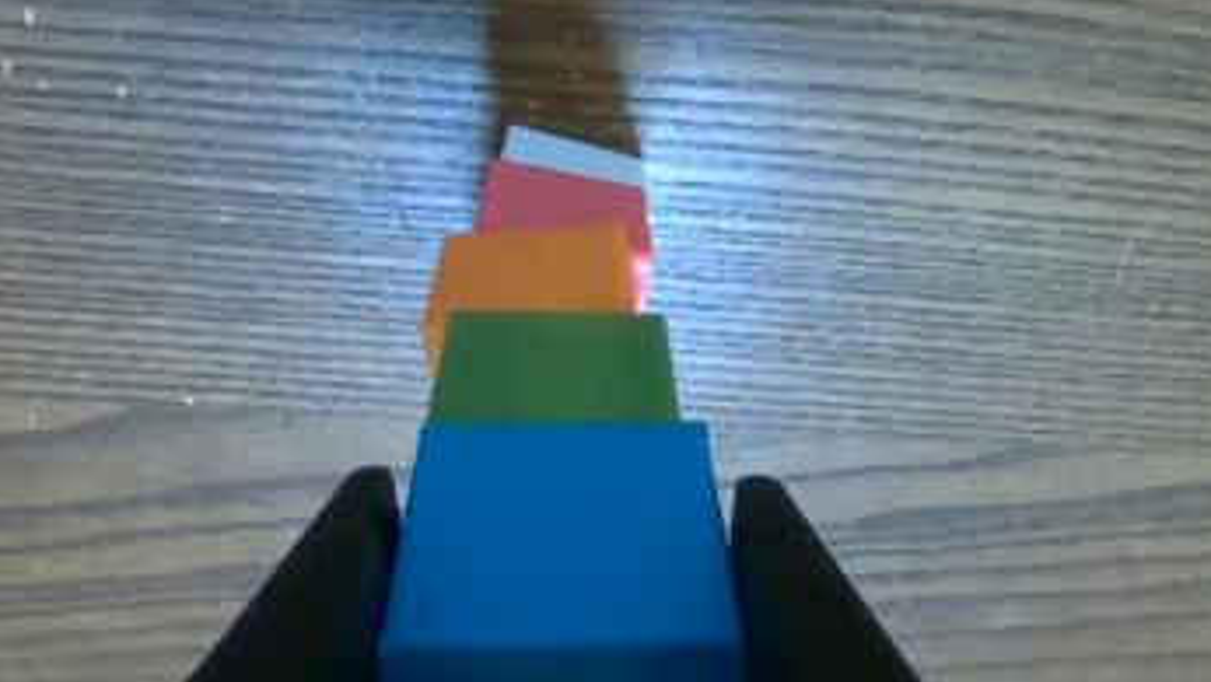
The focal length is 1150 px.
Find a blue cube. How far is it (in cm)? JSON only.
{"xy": [565, 620], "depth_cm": 7.8}
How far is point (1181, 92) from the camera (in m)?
0.209
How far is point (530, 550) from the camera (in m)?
0.084
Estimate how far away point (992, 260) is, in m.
0.221
